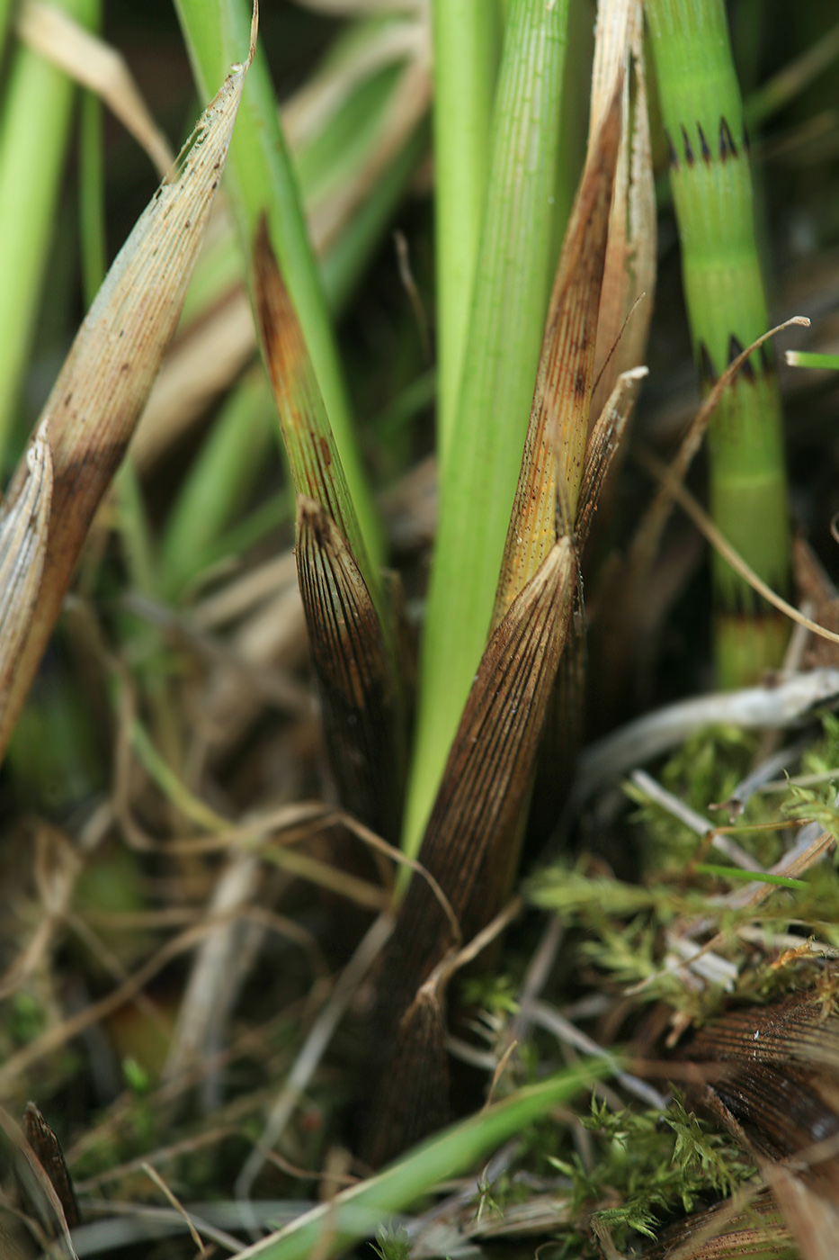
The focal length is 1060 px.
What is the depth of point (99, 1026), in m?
0.09
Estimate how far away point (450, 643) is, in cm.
7.1
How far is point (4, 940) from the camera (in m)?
0.09
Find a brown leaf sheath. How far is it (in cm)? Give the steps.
Pixel: (474, 825)
Edges: (373, 1153), (565, 538)
Apparent size = √((565 - 373)² + (1153 - 538)²) = 644 px
Actual size ≈ 4.0 cm
Distance = focal length × actual size / apparent size = 1060 × 4.0 / 644 = 6.6 cm
